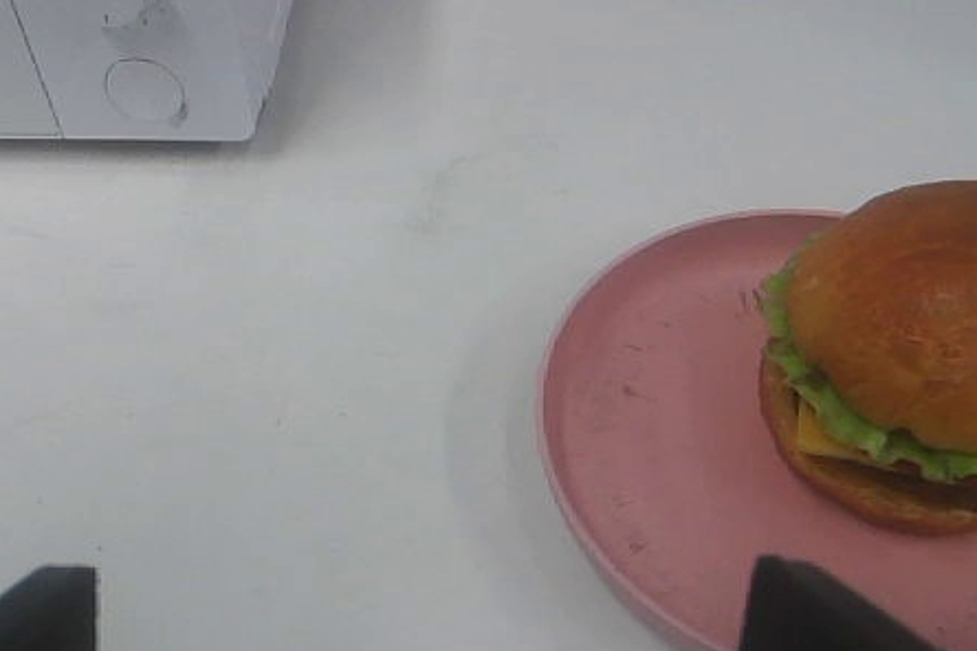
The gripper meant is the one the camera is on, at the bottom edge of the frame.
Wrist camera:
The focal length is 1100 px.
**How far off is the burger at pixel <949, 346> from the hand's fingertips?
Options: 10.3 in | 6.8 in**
10.3 in

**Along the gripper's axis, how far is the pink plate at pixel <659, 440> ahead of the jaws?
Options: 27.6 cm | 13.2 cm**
27.6 cm

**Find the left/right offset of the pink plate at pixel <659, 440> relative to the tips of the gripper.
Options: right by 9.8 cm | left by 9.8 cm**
right by 9.8 cm

